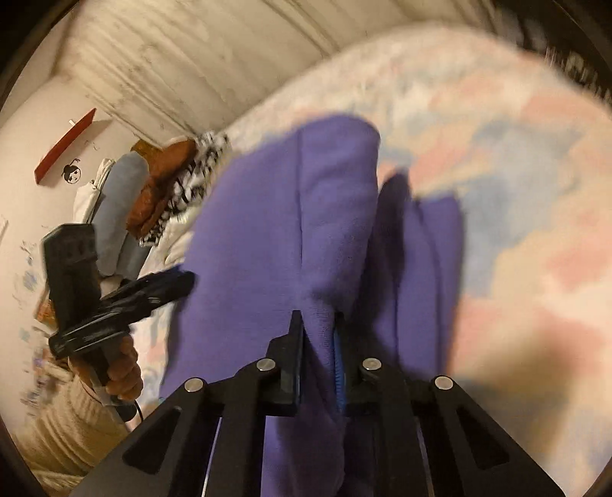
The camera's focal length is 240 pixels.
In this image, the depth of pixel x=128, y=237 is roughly 108.1 cm.
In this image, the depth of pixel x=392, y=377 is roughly 7.0 cm.
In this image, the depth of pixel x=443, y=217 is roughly 18.8 cm.
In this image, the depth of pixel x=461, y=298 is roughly 15.6 cm.
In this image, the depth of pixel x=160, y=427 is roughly 4.6 cm.
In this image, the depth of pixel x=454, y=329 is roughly 14.9 cm.
